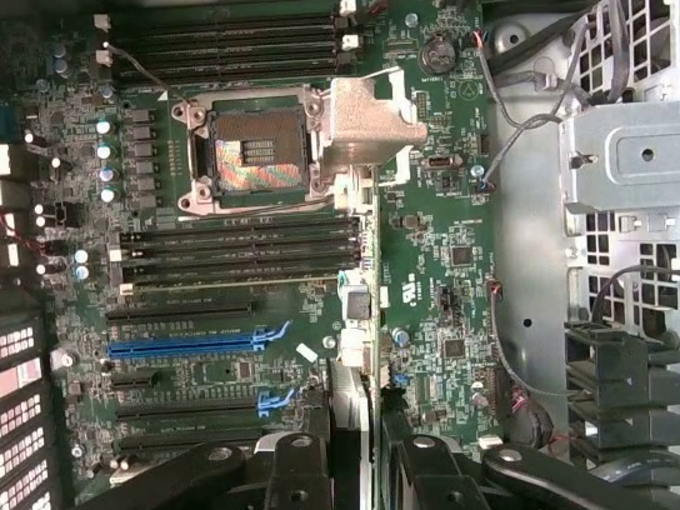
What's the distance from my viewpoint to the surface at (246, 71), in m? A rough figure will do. Roughly 0.30 m
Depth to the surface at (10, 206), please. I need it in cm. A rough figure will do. Roughly 28 cm
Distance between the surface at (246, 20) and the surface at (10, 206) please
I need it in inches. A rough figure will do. Roughly 7 in
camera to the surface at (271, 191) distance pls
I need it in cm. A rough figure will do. Roughly 30 cm
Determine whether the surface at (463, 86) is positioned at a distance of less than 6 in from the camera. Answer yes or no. No
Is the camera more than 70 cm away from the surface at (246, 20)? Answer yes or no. No
